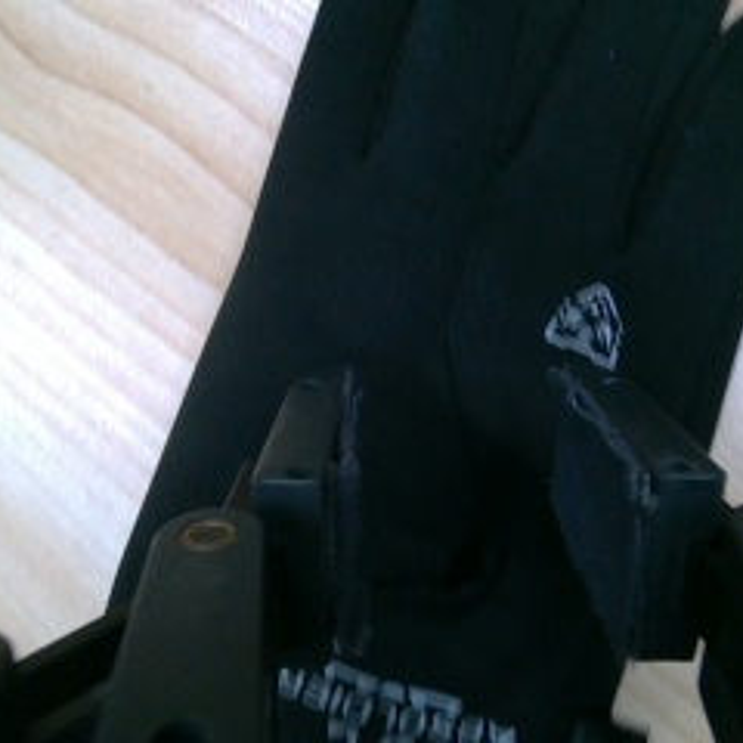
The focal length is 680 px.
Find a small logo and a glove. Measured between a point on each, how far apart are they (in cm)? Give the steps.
Small logo: at (583, 329), depth ~ 11.9 cm
Glove: at (534, 159), depth ~ 12.2 cm
Difference across the image ~ 3.2 cm
Depth difference = 12.2 - 11.9 = 0.3 cm
Distance = sqrt(difference across the image**2 + depth difference**2) = sqrt(3.2**2 + 0.3**2) = 3.2 cm
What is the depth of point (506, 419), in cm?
11.7
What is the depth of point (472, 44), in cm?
12.8
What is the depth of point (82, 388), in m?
0.139
